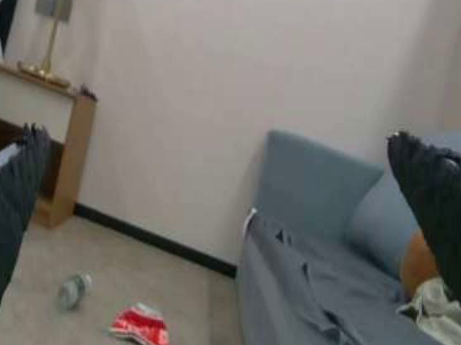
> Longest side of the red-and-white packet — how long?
0.151 meters
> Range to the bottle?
1.176 meters
